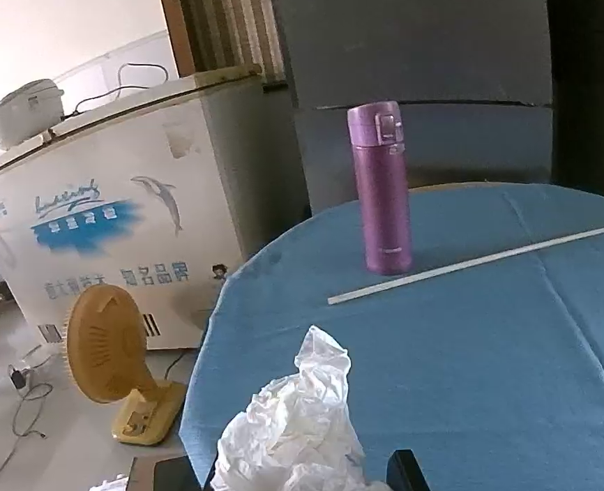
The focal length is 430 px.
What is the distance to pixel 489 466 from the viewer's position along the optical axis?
277mm

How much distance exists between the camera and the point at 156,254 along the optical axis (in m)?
1.25

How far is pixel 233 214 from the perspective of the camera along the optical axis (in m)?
1.15

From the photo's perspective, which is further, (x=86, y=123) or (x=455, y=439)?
(x=86, y=123)

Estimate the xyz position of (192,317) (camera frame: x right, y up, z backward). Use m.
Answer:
(-0.353, -0.224, -1.337)

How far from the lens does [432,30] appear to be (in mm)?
793

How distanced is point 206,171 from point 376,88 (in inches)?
19.21

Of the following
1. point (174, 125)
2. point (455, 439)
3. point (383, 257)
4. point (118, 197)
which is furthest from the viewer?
point (118, 197)

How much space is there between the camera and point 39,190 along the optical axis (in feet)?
3.95

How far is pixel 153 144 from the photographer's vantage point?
1.09 metres

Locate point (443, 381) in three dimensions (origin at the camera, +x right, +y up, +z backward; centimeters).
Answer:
(13.3, -12.3, -37.0)

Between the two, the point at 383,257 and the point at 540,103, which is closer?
the point at 383,257

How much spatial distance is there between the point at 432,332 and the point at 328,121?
0.62 metres

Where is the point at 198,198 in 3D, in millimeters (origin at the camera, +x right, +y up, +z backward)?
(-279, 136, -1145)

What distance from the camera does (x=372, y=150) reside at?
492mm

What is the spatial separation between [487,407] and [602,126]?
1.12 meters

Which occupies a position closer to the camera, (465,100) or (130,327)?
(465,100)

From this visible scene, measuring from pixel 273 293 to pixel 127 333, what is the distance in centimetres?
75.4

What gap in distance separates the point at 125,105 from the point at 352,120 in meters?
0.80

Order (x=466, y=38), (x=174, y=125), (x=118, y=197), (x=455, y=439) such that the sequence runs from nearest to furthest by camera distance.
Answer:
(x=455, y=439)
(x=466, y=38)
(x=174, y=125)
(x=118, y=197)

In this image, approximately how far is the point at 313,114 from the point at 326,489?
0.92 m

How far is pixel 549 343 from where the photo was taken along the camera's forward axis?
15.34 inches

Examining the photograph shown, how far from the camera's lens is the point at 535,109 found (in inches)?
32.10
